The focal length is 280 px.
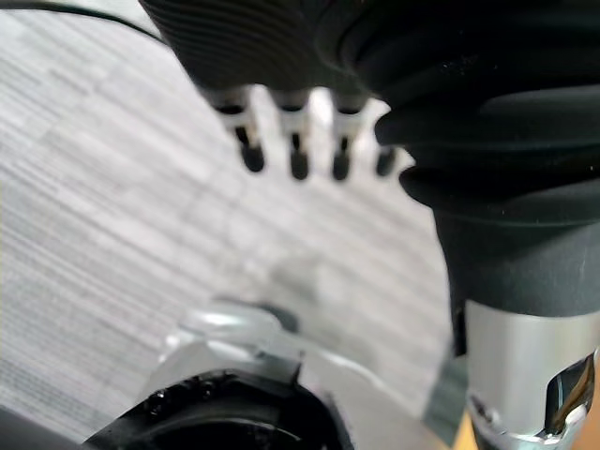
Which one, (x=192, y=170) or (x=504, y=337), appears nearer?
(x=504, y=337)

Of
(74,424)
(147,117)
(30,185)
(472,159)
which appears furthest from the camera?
(147,117)

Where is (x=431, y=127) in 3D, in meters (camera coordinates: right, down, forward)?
(0.027, -0.024, 0.063)

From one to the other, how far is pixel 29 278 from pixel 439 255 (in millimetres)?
827

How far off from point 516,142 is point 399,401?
26.35 inches

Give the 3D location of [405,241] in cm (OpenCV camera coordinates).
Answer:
(23.2, 1.8, 68.5)

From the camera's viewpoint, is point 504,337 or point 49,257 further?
point 49,257

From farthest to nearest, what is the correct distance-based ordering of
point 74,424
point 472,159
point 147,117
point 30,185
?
point 147,117 → point 30,185 → point 74,424 → point 472,159

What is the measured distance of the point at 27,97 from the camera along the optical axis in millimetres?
539

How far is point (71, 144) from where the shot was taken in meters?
0.54

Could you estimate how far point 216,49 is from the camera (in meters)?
0.09

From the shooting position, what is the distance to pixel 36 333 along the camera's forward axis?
18.20 inches

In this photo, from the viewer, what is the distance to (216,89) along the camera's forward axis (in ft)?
0.34

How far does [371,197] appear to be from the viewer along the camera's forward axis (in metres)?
0.69

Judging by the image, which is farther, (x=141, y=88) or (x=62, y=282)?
(x=141, y=88)

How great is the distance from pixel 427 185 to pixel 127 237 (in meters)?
0.59

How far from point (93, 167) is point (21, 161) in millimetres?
118

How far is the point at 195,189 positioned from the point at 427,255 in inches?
21.70

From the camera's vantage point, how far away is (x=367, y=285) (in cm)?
63.2

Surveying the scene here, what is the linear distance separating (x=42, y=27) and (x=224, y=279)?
25.77 inches

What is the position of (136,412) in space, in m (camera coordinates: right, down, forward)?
(-0.073, 0.075, 0.119)

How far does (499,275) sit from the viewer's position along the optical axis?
0.07 m

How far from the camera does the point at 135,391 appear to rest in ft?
1.58
